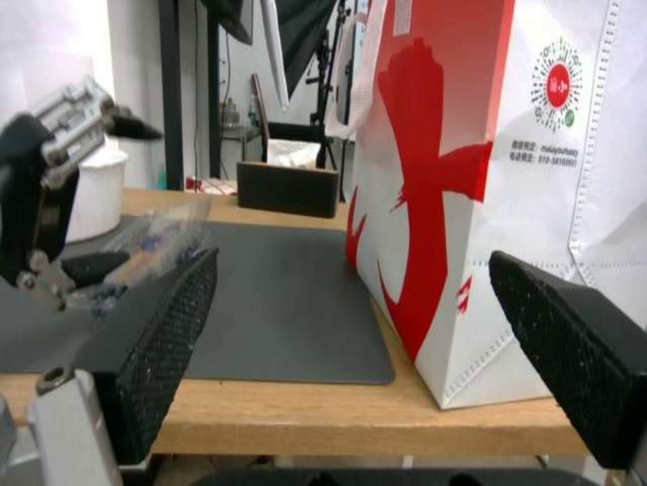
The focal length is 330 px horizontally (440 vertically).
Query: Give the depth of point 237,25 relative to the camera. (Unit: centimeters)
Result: Close to 124.7 centimeters.
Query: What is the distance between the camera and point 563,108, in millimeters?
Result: Roughly 209 millimeters.
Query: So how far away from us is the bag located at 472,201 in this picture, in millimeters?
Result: Roughly 212 millimeters from the viewpoint.
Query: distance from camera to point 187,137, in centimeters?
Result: About 111.2 centimeters.
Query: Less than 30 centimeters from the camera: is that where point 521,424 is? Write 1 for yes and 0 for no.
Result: 1
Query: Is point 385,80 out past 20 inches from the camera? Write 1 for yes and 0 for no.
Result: 0
